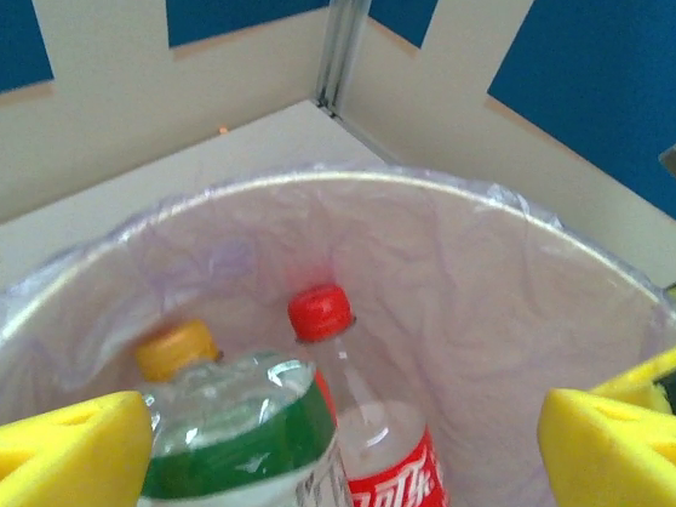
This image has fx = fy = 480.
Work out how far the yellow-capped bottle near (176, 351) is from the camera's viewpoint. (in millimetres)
The yellow-capped bottle near (176, 351) sits about 193 millimetres away.
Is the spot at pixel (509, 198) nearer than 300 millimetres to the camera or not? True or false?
True
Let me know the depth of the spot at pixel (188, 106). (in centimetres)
Maybe 58.6 centimetres.
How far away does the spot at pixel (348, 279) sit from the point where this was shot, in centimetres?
Maybe 22.7 centimetres.
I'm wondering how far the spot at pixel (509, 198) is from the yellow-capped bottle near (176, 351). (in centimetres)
The distance is about 15.1 centimetres.
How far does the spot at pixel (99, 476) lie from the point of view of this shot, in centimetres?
I'd say 7.7 centimetres.
